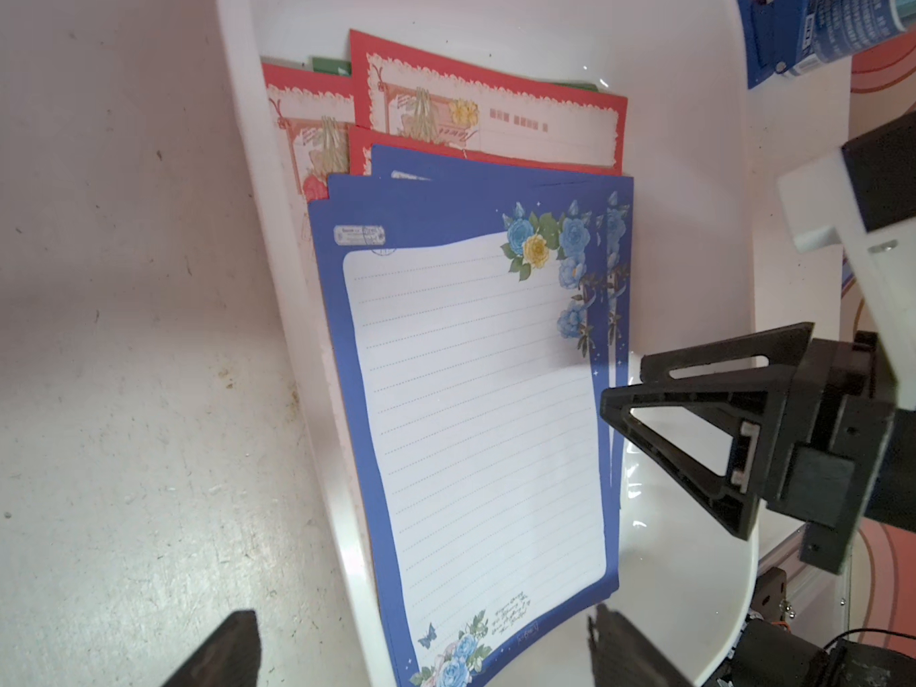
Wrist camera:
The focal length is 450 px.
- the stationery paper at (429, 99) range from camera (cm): 21
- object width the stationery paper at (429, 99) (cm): 4
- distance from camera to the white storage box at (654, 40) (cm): 24
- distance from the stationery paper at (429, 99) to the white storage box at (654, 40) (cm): 13
